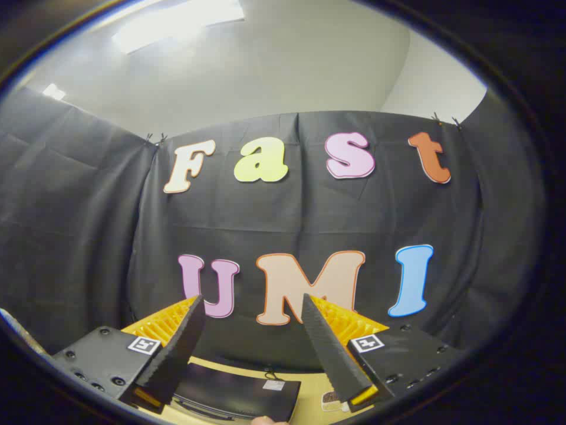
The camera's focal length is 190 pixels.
the point at (109, 302) depth - 51 cm
proximity winner the point at (323, 349) vs the point at (315, 140) - The point at (323, 349)
the point at (395, 167) distance from viewpoint - 65 cm
